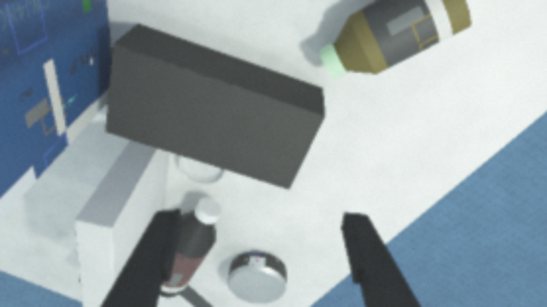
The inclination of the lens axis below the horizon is 56°.
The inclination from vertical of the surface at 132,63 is 89°.
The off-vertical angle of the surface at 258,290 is 90°.
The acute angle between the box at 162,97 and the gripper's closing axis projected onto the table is 17°.
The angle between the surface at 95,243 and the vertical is 90°.
